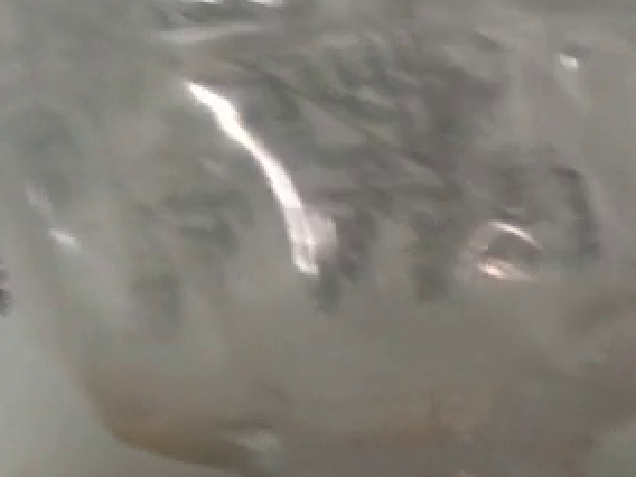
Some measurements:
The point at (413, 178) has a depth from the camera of 0.103m.
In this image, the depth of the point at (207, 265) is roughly 0.102m.
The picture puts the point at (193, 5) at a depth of 0.105m.
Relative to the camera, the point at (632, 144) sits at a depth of 0.104m.
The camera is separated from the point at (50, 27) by 0.105m.
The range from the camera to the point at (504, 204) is 0.103m.
